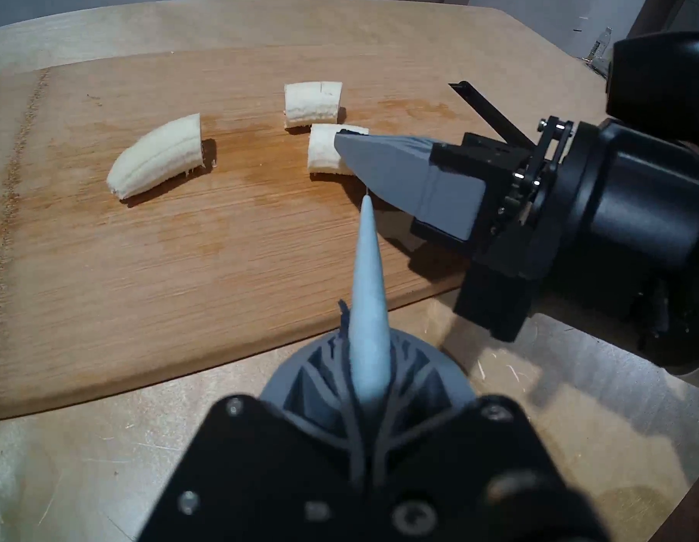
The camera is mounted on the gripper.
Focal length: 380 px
> The cutting board at (x=104, y=263) or the short chunk at (x=313, y=104): which one is nearer the camera?
The cutting board
> How far is pixel (x=462, y=390) from me, looking through this camera (millimetres)?
Approx. 87 mm
> How far away from the viewer does pixel (x=136, y=166) sit (millimetres)?
Approx. 175 mm
> How far does pixel (x=490, y=121) sit from pixel (x=462, y=390) (millimetres)?
Approx. 280 mm
> Is the separation between pixel (x=609, y=445) and the camera under 100 mm?
No
> How far off is pixel (x=79, y=477) from whoever took this picture (millimetres)?
Approx. 131 mm
> the camera and pixel (x=490, y=121) less than 200 mm apart?
No
> Which of the two, pixel (x=546, y=339) or pixel (x=608, y=94), is further from the camera?
Pixel (x=546, y=339)
